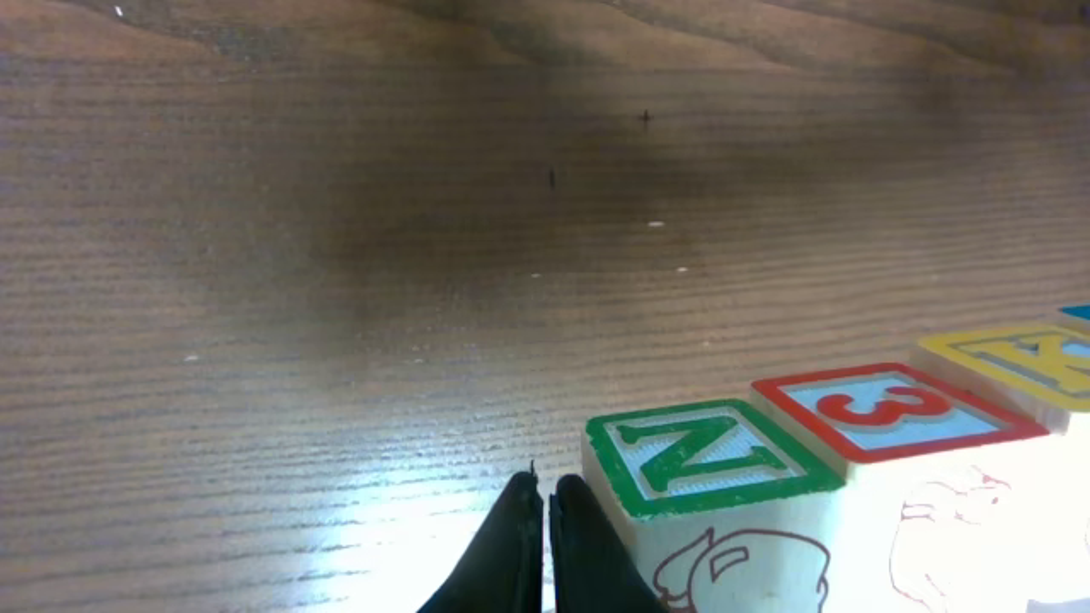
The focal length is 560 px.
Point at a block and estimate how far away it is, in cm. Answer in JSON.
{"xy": [712, 487], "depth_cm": 7.3}
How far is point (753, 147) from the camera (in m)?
0.19
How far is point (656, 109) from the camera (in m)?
0.18
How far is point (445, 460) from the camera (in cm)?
17.0
